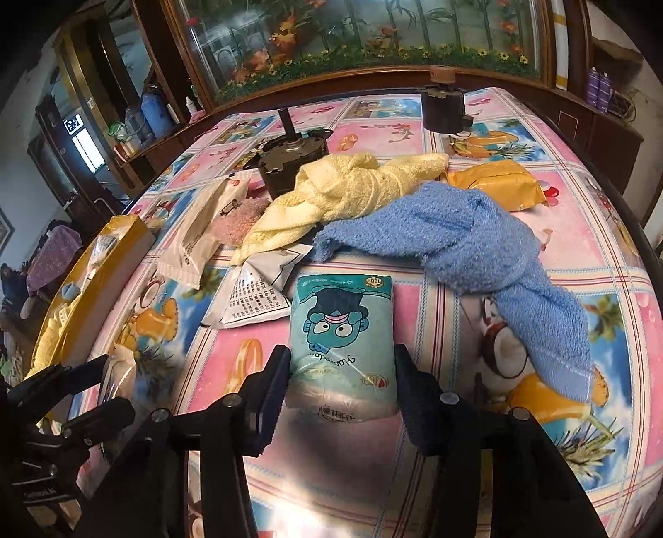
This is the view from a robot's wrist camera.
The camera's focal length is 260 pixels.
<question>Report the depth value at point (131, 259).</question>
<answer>About 236 mm</answer>
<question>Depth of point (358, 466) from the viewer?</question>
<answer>About 99 mm</answer>
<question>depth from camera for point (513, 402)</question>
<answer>About 98 mm</answer>
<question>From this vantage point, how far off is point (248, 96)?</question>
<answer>About 1035 mm</answer>
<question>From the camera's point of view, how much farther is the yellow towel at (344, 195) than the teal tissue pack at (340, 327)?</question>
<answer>About 33 mm</answer>
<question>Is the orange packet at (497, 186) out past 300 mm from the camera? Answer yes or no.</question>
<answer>No</answer>
